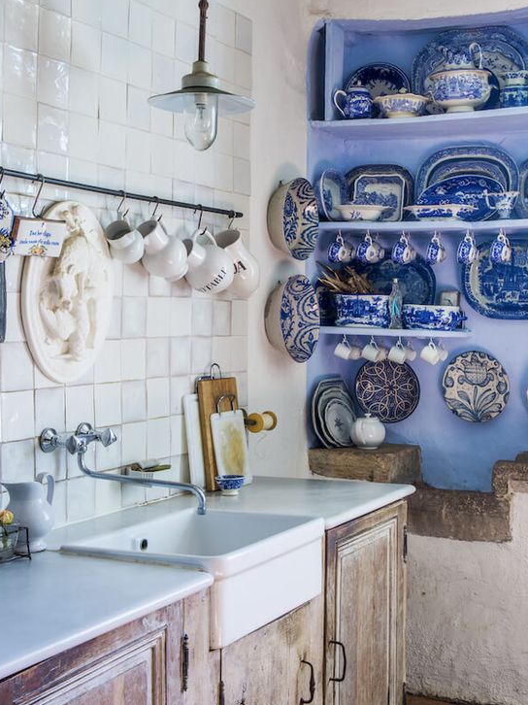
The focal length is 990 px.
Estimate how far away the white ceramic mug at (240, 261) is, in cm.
302.3
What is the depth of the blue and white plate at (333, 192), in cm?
367.2
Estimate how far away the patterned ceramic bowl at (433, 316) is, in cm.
347.5
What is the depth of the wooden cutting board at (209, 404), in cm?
290.8
